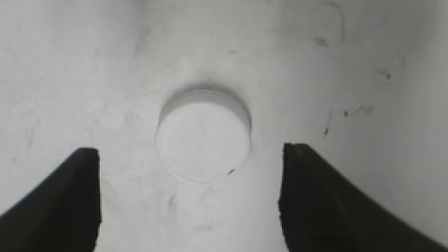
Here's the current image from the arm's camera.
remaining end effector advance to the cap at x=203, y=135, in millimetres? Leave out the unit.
49

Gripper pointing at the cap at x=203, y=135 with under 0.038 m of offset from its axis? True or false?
true

